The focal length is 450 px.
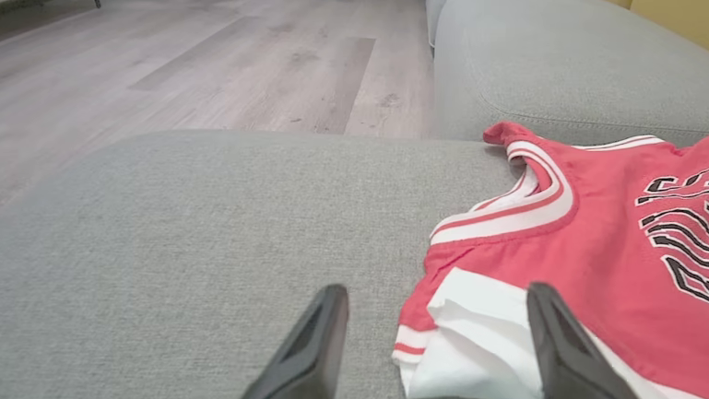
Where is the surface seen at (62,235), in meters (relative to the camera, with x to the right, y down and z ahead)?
(-0.171, 0.023, 0.294)

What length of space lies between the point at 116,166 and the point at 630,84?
0.63 meters

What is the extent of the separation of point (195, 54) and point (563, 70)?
1.66 metres

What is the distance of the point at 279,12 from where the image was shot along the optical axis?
2781 millimetres

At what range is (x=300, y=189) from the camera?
0.32 meters

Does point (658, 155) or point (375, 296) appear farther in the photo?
point (658, 155)

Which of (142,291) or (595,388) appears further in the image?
(142,291)

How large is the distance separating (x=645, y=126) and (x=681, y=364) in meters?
0.49

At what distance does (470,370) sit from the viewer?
147 millimetres

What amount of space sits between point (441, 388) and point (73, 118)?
1535 millimetres

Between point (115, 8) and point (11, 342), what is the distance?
2888 mm

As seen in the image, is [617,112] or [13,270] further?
[617,112]

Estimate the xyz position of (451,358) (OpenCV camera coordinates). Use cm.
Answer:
(3.4, 5.7, 15.4)

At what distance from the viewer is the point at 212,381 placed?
0.18 meters

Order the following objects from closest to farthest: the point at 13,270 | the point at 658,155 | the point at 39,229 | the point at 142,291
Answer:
the point at 142,291 → the point at 13,270 → the point at 39,229 → the point at 658,155

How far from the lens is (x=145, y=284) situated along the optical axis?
0.24 meters

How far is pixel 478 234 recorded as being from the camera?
0.23 metres

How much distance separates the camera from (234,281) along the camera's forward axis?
0.780ft

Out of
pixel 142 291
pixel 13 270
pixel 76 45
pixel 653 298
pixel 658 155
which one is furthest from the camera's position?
pixel 76 45

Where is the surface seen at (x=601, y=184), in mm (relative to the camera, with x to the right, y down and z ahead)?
(165, -12, 282)

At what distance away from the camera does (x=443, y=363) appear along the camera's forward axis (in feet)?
0.51

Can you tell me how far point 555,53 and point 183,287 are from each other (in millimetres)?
688

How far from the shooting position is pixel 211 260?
0.837ft
